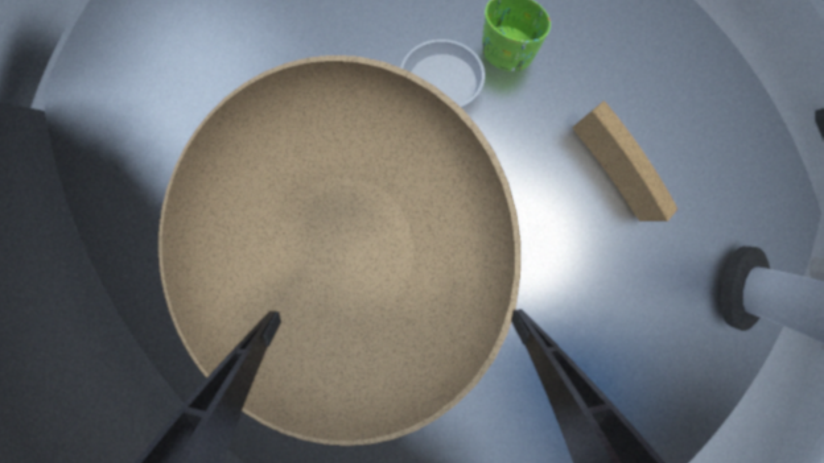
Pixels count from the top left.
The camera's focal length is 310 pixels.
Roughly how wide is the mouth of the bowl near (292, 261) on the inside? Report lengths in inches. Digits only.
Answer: 9.0
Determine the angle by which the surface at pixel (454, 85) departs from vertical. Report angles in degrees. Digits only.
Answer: 90
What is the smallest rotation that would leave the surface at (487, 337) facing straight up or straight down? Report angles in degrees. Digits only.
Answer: 83
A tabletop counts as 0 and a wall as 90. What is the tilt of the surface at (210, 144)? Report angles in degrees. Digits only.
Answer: 81
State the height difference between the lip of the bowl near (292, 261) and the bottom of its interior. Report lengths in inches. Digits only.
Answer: 3.0
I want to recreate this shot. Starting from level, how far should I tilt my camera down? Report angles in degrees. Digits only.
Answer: 84
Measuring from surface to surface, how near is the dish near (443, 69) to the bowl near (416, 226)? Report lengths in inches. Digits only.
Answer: 1.0
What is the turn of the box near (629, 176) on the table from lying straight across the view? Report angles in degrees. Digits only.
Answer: 49
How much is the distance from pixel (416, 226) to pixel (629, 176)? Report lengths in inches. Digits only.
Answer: 6.5
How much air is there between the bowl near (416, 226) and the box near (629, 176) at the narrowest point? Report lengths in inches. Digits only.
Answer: 3.7
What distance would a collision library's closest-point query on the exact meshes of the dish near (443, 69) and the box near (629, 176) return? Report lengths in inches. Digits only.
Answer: 3.0
